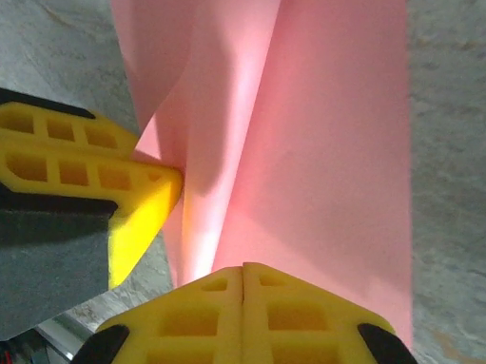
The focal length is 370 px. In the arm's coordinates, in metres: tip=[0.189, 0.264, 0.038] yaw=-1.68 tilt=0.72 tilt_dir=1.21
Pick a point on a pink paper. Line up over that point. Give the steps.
Pink paper: pixel (260, 24)
Spot straight below the gripper: (294, 244)
Gap right in the image ~ -0.010 m
Gap up in the image ~ 0.063 m
Image right, in the arm's axes = (cos(yaw), sin(yaw)) = (cos(-1.68), sin(-1.68)) = (-0.109, -0.994)
Image up, in the arm's axes = (-sin(yaw), cos(yaw)) = (0.994, -0.109)
Move = gap right * image right + gap up * image up = -0.010 * (-0.109, -0.994) + 0.063 * (0.994, -0.109) = (0.064, 0.003) m
Target = tip + move = (0.189, 0.264) + (0.064, 0.003) = (0.253, 0.267) m
Distance to move = sqrt(0.064**2 + 0.003**2) = 0.064 m
Lined up before the move (within 0.02 m)? 0.064 >= 0.02, so no
